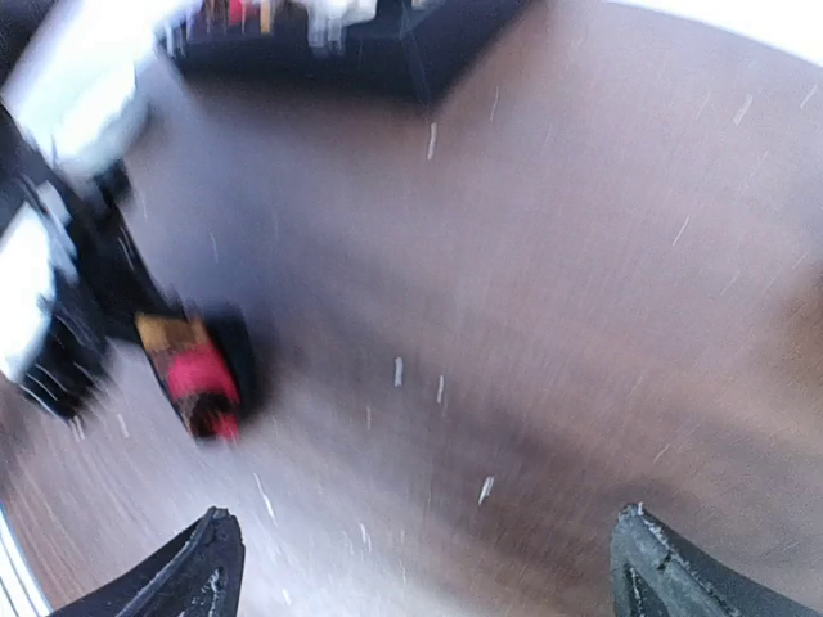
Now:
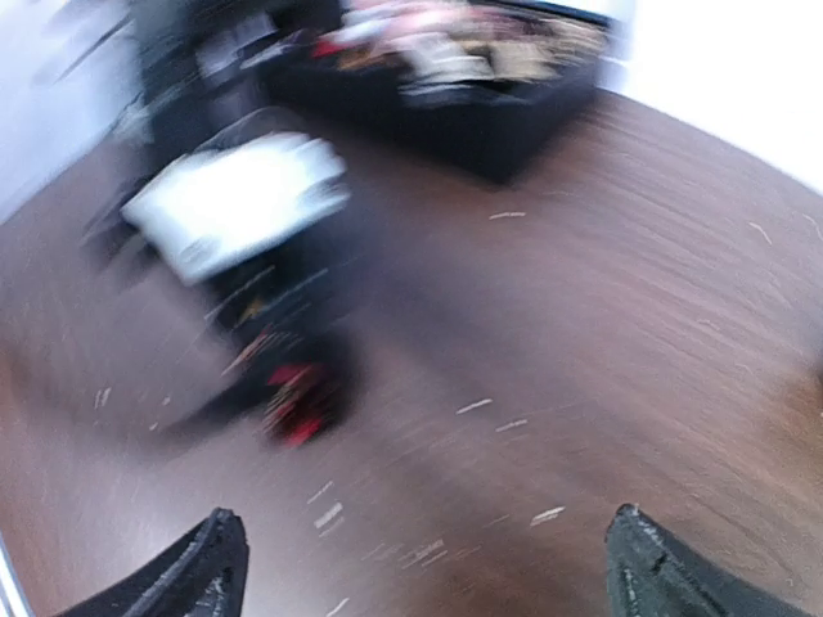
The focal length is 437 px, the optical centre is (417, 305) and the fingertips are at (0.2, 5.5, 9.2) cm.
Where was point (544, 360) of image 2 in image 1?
[484, 308]
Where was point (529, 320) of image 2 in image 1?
[465, 263]
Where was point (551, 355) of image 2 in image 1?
[490, 302]
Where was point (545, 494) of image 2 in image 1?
[483, 466]
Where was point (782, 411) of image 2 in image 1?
[780, 334]
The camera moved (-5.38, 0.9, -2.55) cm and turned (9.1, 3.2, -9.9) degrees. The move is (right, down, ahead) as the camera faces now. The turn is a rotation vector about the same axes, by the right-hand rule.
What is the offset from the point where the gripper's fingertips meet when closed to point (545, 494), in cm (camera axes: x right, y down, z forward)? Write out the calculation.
Match in image 1: (483, 466)
Lens distortion: too large to triangulate
Estimated depth ≈ 18.5 cm
Right of the camera ≈ 6.0 cm
Down from the camera ≈ 8.8 cm
From the fingertips = (right, down, depth) - fingertips = (6.0, 8.8, 18.5) - (0.2, 5.5, 9.2) = (5.8, 3.3, 9.3) cm
Would closing now pinch that exact spot? no
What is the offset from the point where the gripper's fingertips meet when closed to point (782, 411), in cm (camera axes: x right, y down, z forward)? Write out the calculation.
Match in image 1: (780, 334)
Lens distortion: too large to triangulate
Estimated depth ≈ 19.4 cm
Right of the camera ≈ 22.0 cm
Down from the camera ≈ 6.4 cm
From the fingertips = (right, down, depth) - fingertips = (22.0, 6.4, 19.4) - (0.2, 5.5, 9.2) = (21.8, 0.9, 10.2) cm
Would closing now pinch that exact spot? no
